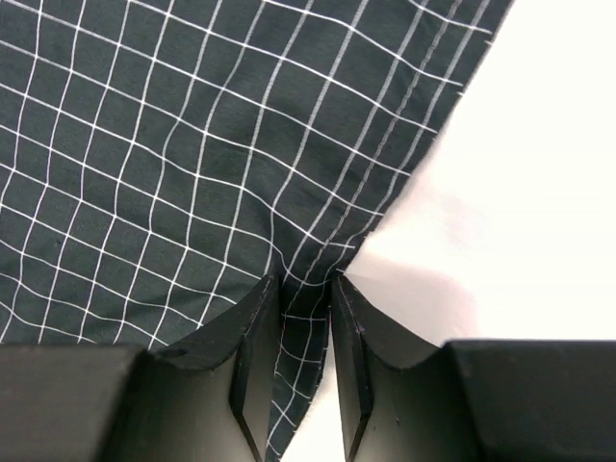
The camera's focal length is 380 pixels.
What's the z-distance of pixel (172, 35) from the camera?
14.7cm

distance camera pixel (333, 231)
14.2cm

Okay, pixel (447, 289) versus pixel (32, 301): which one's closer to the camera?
pixel (447, 289)

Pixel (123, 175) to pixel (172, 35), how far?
6.0cm

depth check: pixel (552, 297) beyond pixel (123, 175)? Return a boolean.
false

